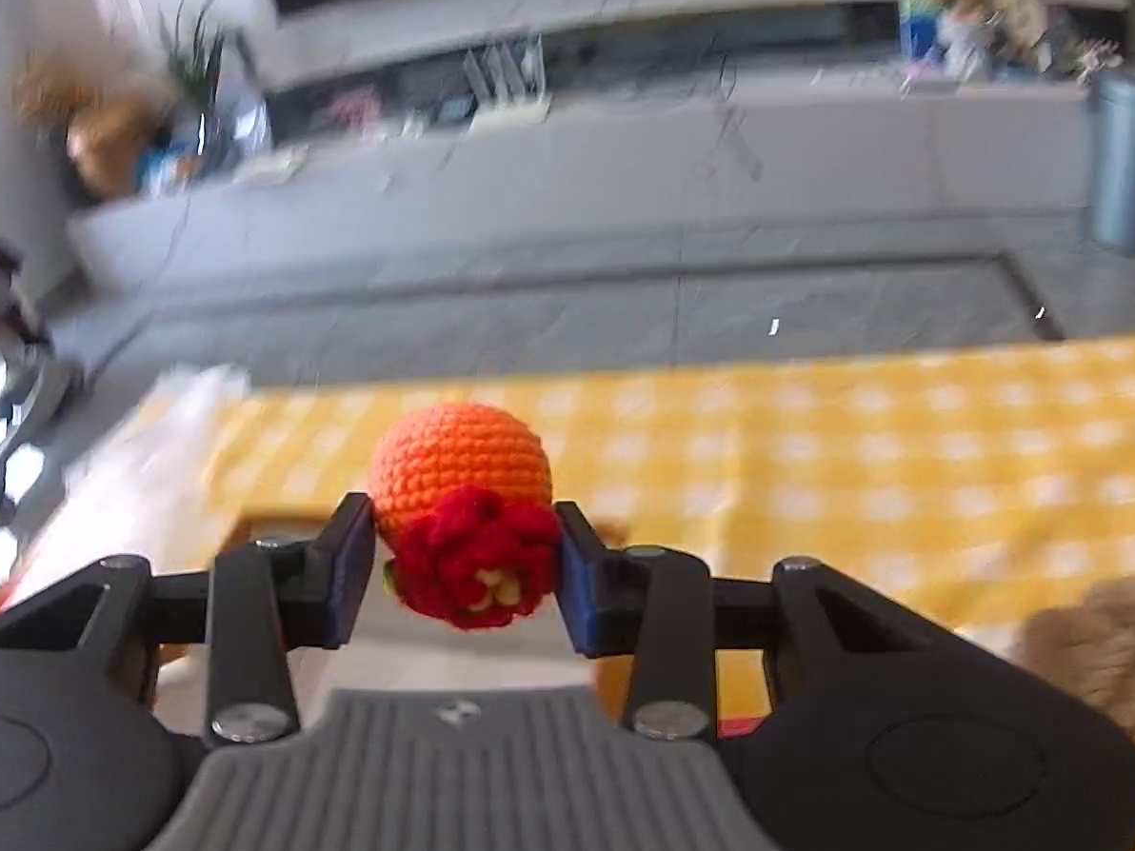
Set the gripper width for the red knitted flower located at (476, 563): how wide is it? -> 1.0 in.
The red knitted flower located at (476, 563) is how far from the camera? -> 4.1 in.
